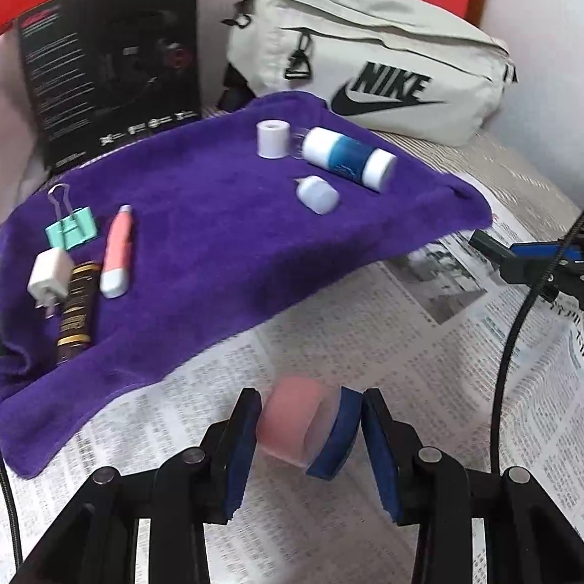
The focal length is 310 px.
Q1. Length of the straight line joining the dark tube located at (76, 316) and the white cap located at (318, 196) (inches)? Number only.
A1. 7.1

Q2. To grasp the white cap, what opening width is needed (inches)? Number only.
A2. 1.3

Q3. The white-and-blue bottle located at (348, 158) and the green binder clip located at (72, 229): distance (inches)? Number only.
A3. 9.0

Q4. What's the distance from my viewpoint to the dark tube (inches)? Number only.
A4. 5.7

Q5. How far is the pink pen from where the picture was taken (inches)? Number only.
A5. 6.7

